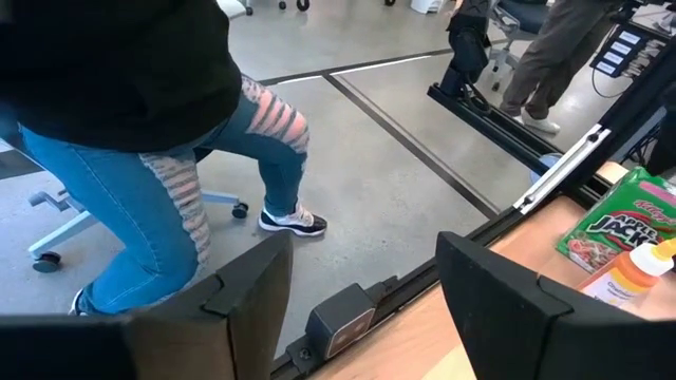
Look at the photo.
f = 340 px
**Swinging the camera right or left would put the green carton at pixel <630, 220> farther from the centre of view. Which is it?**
Left.

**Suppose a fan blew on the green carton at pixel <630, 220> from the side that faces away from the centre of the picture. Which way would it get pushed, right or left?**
Left.

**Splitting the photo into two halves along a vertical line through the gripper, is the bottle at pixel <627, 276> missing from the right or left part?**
Left.

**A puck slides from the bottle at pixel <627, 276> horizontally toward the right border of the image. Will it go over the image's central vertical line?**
No.

